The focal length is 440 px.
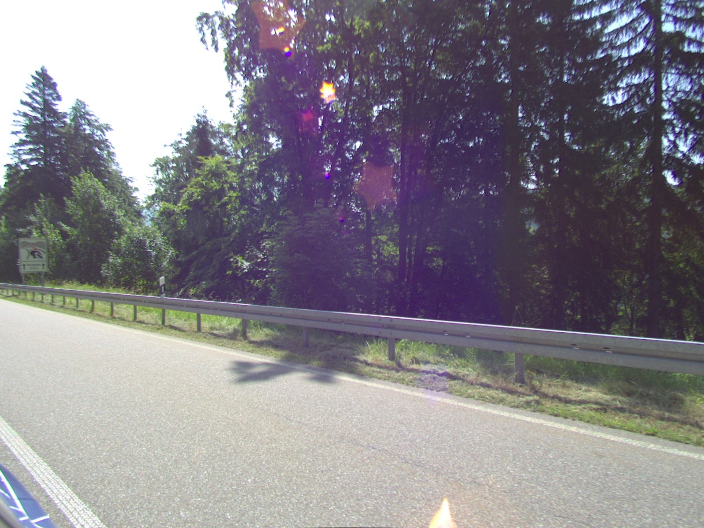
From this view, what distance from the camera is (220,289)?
20598 mm

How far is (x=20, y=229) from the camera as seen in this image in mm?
47631

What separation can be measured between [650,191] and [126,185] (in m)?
73.3

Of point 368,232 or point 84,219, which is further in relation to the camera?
point 84,219

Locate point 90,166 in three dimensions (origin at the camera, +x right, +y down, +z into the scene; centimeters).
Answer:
(-3430, -1252, 5766)

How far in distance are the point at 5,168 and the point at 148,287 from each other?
3727 cm

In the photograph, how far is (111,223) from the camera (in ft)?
136

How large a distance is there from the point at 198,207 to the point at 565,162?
75.8ft

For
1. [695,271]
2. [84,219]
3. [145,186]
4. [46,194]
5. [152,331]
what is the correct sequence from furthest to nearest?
1. [145,186]
2. [46,194]
3. [84,219]
4. [695,271]
5. [152,331]

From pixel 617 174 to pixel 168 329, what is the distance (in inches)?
1035

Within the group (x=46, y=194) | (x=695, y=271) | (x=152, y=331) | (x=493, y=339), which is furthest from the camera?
(x=46, y=194)

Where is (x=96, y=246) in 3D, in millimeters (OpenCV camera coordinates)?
(-24465, -1622, 42062)

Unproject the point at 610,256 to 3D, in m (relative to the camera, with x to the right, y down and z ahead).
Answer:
(15.39, -0.44, 26.13)

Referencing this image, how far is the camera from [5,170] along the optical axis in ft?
184

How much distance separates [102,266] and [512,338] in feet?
118

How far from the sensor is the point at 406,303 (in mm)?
23403

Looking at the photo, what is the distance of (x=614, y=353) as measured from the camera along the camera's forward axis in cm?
3317

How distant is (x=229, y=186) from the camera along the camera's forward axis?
26602 mm

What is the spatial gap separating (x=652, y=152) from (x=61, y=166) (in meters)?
62.3

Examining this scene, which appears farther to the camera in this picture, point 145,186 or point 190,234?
point 145,186

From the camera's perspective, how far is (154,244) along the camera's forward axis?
3569cm

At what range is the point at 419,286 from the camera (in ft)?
75.7

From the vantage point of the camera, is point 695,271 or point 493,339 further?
point 695,271
